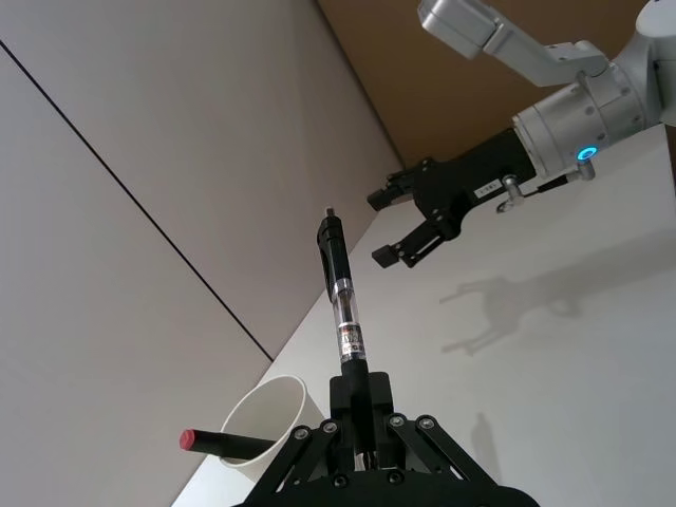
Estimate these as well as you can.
Please report the distance between the lens and point [297, 128].
A) 11.4 inches B) 46.0 inches C) 18.2 inches D) 28.9 inches
Answer:
D)
Point [145, 446] from point [60, 190], distance?
A) 7.0 inches B) 20.2 inches C) 11.9 inches D) 34.4 inches
Answer:
C)
How far away from the viewer does point [60, 190] sit?
A) 17.8 inches B) 10.7 inches
Answer:
A)
Between point [322, 236] and point [530, 273], which is further from where the shot was taken?
A) point [530, 273] B) point [322, 236]
Answer:
A)
